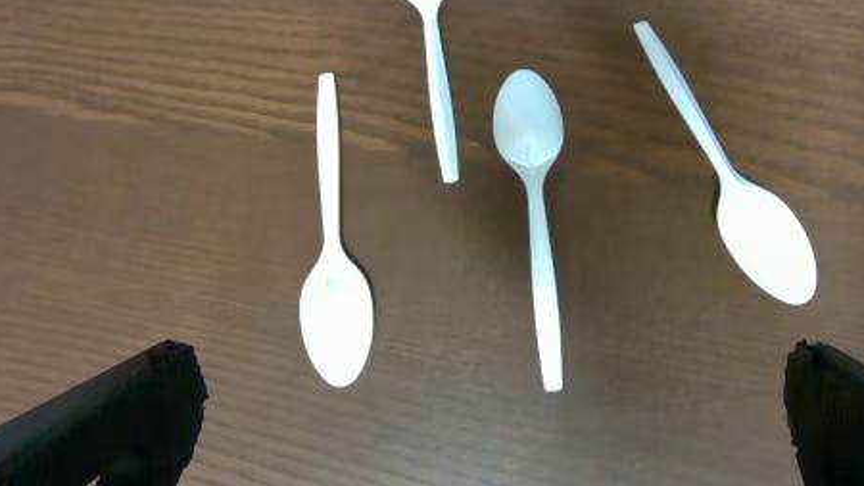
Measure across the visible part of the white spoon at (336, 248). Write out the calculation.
Physical size ≈ 15.6 cm
Endpoints: (336, 97), (336, 387)
Size in pixels = 387 - 97 = 290 px
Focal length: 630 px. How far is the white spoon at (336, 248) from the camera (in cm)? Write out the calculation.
Depth = focal length * physical size / size in pixels = 630 * 15.6 / 290 = 33.9 cm
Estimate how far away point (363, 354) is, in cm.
30.8
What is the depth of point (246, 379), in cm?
31.1
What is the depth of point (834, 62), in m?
0.34
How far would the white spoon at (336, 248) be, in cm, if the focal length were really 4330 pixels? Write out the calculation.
Depth = focal length * physical size / size in pixels = 4330 * 15.6 / 290 = 232.9 cm
